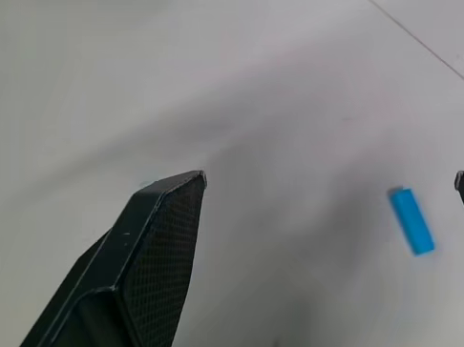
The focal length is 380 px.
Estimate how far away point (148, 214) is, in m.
0.07
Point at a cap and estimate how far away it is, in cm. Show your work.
Pixel: (411, 219)
Edges: (397, 187), (427, 254)
Apparent size = √((427 − 397)² + (254 − 187)²) = 73 px
Actual size ≈ 3.7 cm
Distance = focal length × actual size / apparent size = 380 × 3.7 / 73 = 19.3 cm
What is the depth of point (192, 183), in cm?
9.0
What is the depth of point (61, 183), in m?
0.17
